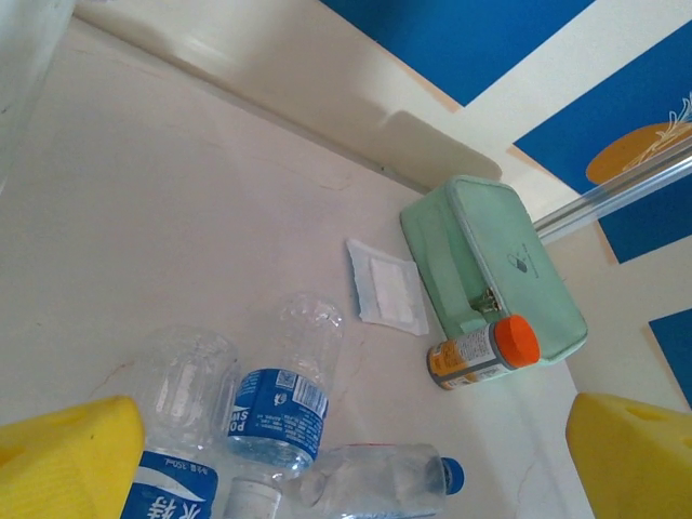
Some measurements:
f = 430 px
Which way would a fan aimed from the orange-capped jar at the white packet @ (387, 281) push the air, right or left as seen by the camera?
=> left
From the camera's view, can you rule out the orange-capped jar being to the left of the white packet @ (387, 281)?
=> yes
